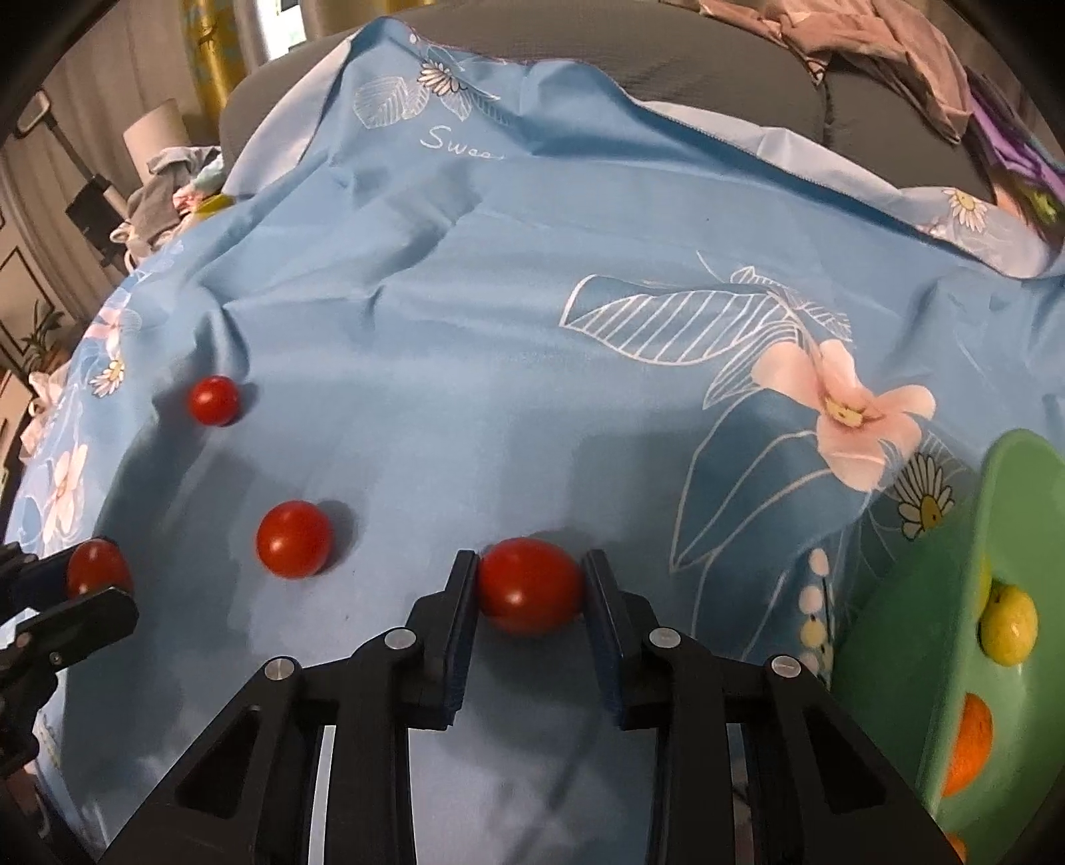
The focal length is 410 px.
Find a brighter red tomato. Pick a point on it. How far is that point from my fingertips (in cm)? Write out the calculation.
Where the fingertips would meet: at (534, 569), depth: about 12.9 cm
Brighter red tomato: at (530, 587), depth: about 10.2 cm
Ahead = object depth - fingertip depth = 10.2 - 12.9 = -2.7 cm
Right of the fingertips: about -0.1 cm
Down from the fingertips: about -0.3 cm
Straight-line distance = sqrt(ahead^2 + right^2 + down^2) = sqrt((-2.7)^2 + (-0.1)^2 + (-0.3)^2) = 2.7 cm
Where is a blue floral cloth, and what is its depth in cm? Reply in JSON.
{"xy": [508, 301], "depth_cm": 15.7}
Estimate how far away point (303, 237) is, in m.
0.249
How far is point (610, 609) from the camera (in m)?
0.090
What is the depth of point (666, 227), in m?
0.228
